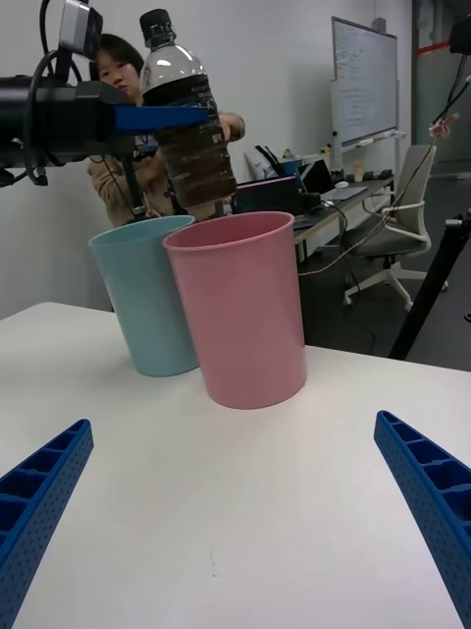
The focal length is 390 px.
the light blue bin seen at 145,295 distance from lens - 530 mm.
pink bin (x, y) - 241,309
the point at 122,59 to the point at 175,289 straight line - 1146 mm.
